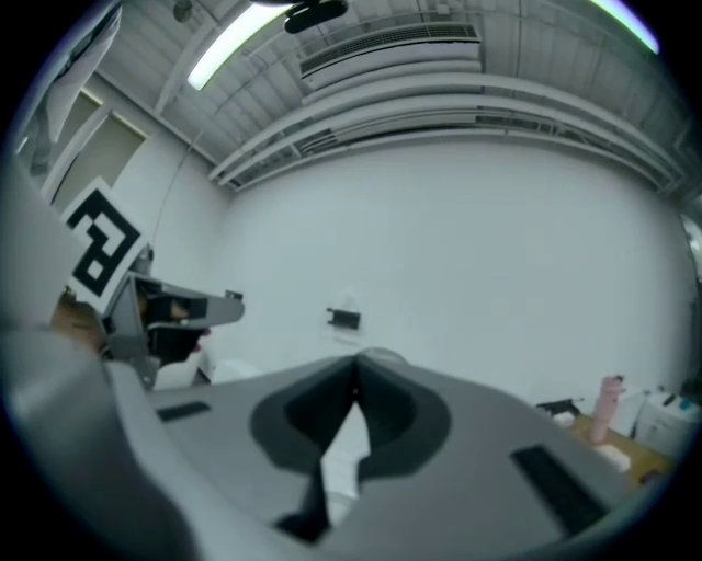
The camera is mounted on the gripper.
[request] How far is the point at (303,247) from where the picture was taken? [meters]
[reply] 1.211 m.
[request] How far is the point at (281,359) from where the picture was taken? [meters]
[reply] 1.004 m.
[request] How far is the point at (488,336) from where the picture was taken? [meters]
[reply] 0.631 m.
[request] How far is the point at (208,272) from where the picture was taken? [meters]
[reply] 1.819 m.
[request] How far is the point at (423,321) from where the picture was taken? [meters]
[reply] 0.771 m.
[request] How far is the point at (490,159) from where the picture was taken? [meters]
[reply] 0.848 m.
